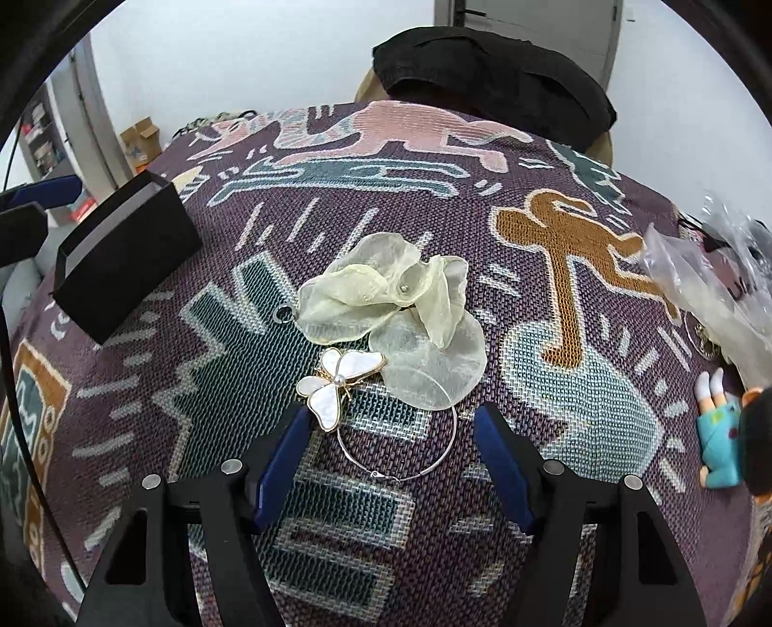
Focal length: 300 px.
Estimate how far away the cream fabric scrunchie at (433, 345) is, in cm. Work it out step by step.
Actual span: about 9.2 cm
Edge pixels: (331, 263), (486, 364)
Apparent span = sqrt((486 - 331)^2 + (364 - 263)^2) = 185 px
Distance = focal length * actual span / apparent span = 300 * 9.2 / 185 = 14.9 cm
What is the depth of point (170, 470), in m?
0.102
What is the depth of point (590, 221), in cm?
20.3
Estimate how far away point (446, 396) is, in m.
0.125
